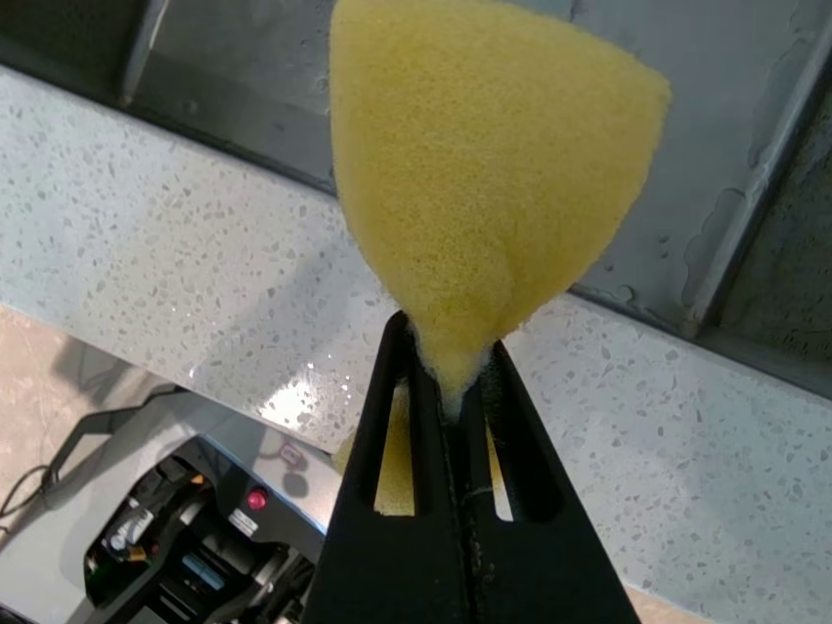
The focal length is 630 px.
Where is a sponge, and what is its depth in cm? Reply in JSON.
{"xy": [497, 113], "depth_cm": 10.1}
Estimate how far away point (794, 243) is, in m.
0.387
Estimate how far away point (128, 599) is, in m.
0.898
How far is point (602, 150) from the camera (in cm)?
10.6
